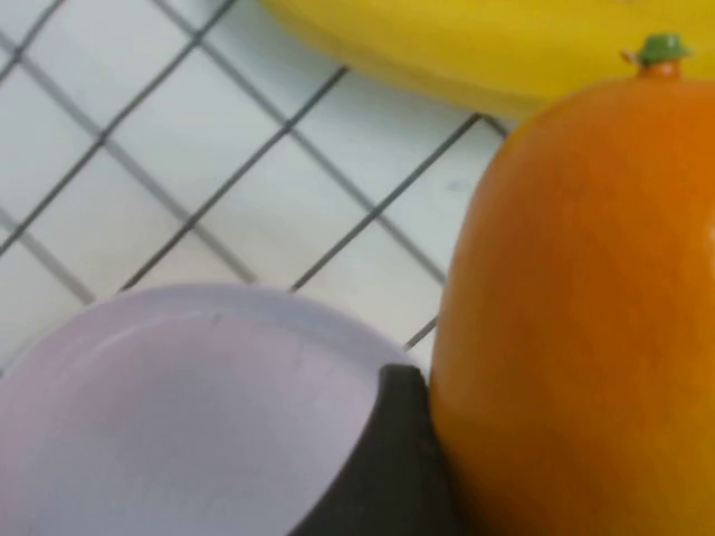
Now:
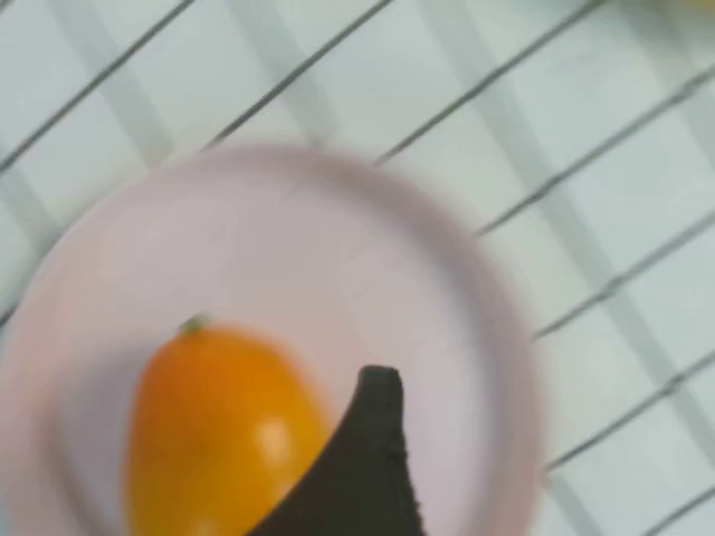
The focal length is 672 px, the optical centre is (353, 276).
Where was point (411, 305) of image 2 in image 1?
[348, 424]
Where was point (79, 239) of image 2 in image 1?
[16, 385]
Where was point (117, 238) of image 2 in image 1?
[52, 381]
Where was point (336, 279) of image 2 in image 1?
[272, 403]
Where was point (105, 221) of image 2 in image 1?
[39, 366]
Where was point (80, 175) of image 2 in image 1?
[17, 318]
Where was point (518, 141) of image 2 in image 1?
[434, 257]
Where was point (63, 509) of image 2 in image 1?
out of view
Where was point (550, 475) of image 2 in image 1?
out of view
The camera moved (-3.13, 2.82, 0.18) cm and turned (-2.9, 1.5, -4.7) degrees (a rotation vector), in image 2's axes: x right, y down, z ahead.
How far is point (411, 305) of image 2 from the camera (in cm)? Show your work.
Same point in image 1: (348, 424)
Lens distortion: small
Without the rotation = (348, 424) rotated by (2.9, -1.5, 4.7) degrees = (320, 387)
Shift in x = 320 - 411 = -91 px
Pixels from centre = 320 - 353 = -33 px
Depth = (focal length × move right - pixels from centre × move ahead) / shift = (672 × (-3.13) - (-33) × 0.18) / (-91) = (-2103.36 - (-5.94)) / (-91) = -2097.42 / (-91) = 23.0 cm
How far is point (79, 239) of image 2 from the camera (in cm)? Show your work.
Same point in image 1: (16, 385)
Lens distortion: small
Without the rotation = (16, 385) rotated by (2.9, -1.5, 4.7) degrees = (-11, 323)
Shift in x = -11 - 79 = -90 px
Pixels from centre = -11 - 353 = -364 px
Depth = (focal length × move right - pixels from centre × move ahead) / shift = (672 × (-3.13) - (-364) × 0.18) / (-90) = (-2103.36 - (-65.52)) / (-90) = -2037.84 / (-90) = 22.6 cm
